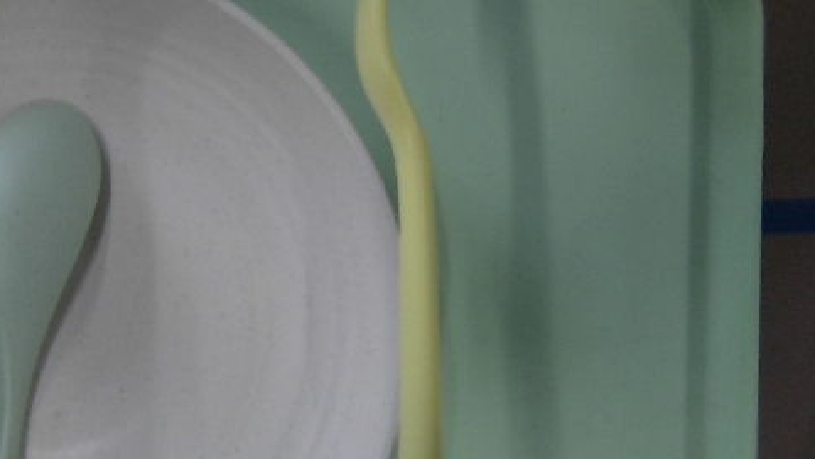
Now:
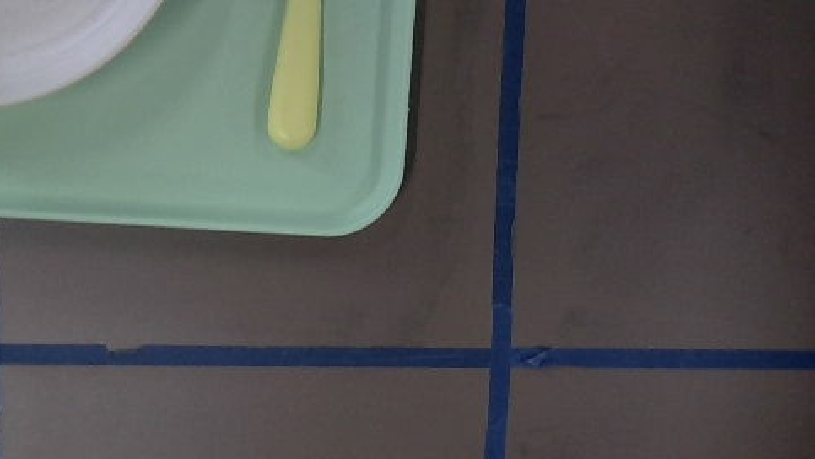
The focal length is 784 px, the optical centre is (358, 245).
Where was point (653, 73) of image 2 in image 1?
out of view
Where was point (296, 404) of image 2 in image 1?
out of view
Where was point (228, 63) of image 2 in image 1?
out of view
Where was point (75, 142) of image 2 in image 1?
out of view
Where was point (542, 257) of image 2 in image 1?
out of view
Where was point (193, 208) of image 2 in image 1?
out of view
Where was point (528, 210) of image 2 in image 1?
out of view
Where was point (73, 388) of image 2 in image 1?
out of view
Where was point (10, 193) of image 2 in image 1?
out of view
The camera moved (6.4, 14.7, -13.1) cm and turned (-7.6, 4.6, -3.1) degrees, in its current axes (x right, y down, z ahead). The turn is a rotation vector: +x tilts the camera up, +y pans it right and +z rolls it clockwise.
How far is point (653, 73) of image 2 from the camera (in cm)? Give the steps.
In image 1: out of view, so can't triangulate
Depth: about 37.8 cm
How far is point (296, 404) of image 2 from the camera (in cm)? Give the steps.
In image 1: out of view, so can't triangulate
Depth: about 38.4 cm
